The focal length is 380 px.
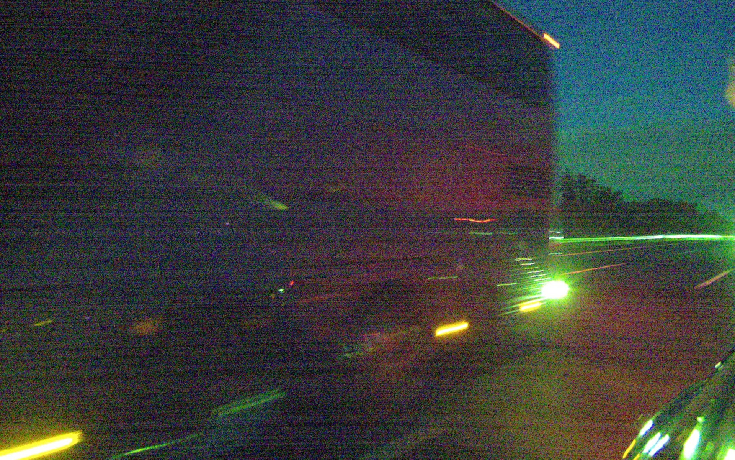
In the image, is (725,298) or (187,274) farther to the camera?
(725,298)

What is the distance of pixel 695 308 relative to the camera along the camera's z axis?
707 cm

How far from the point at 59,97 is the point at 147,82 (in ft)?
1.17

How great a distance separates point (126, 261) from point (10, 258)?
1.27 ft

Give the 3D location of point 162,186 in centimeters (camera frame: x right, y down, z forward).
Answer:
(-96, -18, 182)

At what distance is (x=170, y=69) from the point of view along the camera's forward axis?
190cm

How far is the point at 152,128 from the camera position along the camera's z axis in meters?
1.80

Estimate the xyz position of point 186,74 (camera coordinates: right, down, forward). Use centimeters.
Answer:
(-87, -72, 189)

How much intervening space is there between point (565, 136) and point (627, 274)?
9.93 meters

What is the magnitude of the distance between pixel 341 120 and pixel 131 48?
1.27 metres

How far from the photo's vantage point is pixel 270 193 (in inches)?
86.1

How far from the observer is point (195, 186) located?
6.45ft

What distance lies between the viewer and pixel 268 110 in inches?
91.5

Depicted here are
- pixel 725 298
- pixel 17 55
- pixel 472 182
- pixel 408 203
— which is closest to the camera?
pixel 17 55

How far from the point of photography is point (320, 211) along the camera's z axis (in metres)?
2.52

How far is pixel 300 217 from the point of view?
243 centimetres

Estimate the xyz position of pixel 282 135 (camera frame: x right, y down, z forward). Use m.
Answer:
(-0.46, -0.49, 2.17)

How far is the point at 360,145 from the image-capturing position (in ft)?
8.90

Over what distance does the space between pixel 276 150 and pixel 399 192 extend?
1081 millimetres

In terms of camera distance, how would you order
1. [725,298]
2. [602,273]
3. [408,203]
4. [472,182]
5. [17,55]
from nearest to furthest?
[17,55]
[408,203]
[472,182]
[725,298]
[602,273]

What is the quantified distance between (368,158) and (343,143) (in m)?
0.26

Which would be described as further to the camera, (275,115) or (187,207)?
(275,115)

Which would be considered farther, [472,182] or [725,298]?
[725,298]
